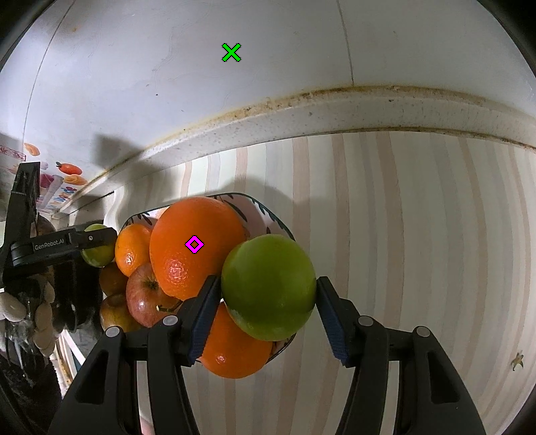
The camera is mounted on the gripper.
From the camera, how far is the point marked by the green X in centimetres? 10.6 centimeters.
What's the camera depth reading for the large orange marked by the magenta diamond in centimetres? 12.4 centimeters.
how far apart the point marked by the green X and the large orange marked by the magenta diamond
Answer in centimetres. 13.7 centimeters.
